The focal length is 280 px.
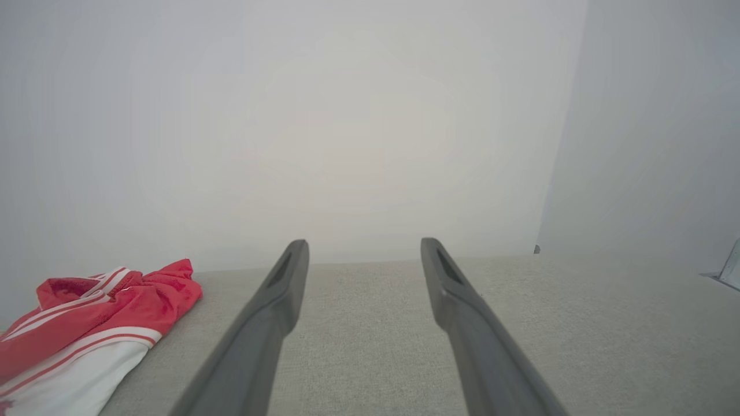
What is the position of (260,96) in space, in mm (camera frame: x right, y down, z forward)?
(-213, -200, 556)

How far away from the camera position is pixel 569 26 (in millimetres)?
593

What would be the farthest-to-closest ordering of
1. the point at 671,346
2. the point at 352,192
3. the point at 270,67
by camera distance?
the point at 352,192
the point at 270,67
the point at 671,346

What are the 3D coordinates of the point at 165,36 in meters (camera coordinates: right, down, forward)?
(-0.364, -0.288, 0.491)

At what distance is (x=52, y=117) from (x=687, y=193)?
115.6cm

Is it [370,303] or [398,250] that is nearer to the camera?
[370,303]

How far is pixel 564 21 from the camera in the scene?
589mm

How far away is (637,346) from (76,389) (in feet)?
1.813

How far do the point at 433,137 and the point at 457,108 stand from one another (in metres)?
0.080

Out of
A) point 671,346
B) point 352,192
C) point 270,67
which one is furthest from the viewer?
point 352,192

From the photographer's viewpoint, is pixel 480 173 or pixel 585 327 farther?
pixel 480 173

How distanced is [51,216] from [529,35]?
1069 mm

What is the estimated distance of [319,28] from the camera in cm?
53.4

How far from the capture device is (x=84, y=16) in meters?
0.455

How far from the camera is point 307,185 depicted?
24.75 inches

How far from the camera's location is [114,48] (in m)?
0.480

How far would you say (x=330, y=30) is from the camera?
539 millimetres

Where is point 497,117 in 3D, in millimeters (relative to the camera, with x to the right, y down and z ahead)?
(288, -183, 637)

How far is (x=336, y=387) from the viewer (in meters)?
0.257

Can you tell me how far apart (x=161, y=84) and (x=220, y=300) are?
1.371ft

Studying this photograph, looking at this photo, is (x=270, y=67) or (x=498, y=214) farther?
(x=498, y=214)

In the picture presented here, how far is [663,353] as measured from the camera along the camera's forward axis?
0.884 ft

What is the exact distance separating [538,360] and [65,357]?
46.2cm
